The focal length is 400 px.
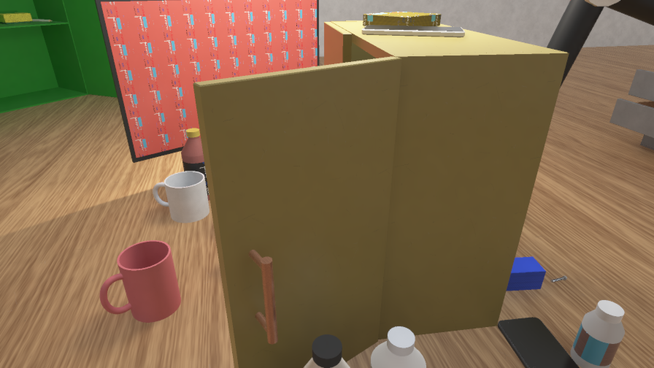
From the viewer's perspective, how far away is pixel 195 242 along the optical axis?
0.831 meters

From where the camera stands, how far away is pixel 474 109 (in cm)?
45.9

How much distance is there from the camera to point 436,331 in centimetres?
61.6

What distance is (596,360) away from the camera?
54.5 cm

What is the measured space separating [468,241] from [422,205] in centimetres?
9.5

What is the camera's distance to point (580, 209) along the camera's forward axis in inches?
37.71

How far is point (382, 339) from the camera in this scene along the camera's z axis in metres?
0.607

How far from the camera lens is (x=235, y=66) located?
3.557 ft

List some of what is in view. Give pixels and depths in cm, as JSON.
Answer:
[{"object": "mug", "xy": [185, 198], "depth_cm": 87.3}, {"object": "phone", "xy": [413, 31], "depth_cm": 58.5}, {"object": "bottle", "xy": [598, 336], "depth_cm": 53.1}]

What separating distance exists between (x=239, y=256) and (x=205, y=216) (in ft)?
1.889

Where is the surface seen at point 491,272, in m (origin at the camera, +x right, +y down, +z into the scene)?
(0.239, 0.129, 0.578)

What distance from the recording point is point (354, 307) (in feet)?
1.736

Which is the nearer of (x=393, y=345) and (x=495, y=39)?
(x=393, y=345)

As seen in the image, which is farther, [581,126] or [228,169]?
[581,126]

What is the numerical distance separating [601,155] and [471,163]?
1036mm

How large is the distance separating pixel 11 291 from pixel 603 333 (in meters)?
0.933

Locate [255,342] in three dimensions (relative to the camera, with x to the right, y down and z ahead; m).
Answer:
(-0.078, 0.175, 0.439)

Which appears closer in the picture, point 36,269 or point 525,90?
point 525,90
